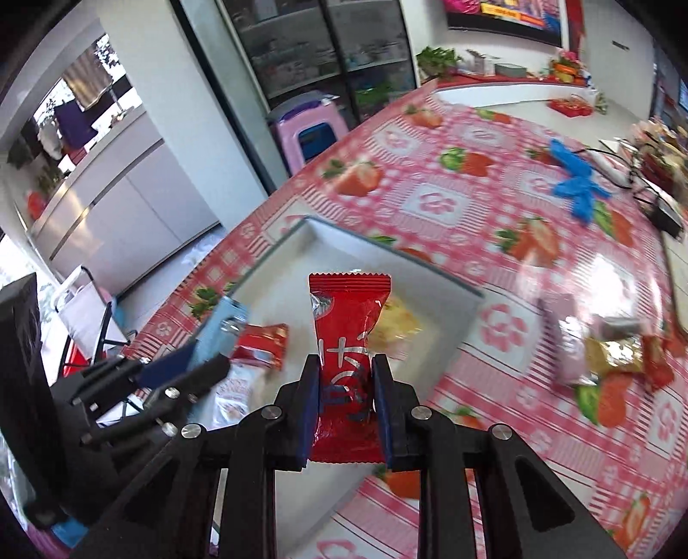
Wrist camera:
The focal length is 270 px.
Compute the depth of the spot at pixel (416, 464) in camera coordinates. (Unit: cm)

Estimated at 6.3 cm.

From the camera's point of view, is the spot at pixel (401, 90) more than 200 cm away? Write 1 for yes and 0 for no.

0

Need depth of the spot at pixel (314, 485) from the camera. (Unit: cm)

Maybe 17.1 cm.

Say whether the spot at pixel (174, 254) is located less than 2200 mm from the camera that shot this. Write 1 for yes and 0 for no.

1

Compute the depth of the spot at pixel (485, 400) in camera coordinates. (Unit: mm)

Somewhere near 177 mm.

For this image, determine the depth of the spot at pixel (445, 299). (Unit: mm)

216 mm from the camera.

